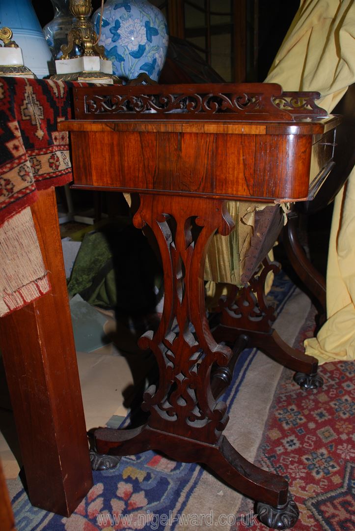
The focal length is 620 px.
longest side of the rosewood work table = 76 cm
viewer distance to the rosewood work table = 106 cm
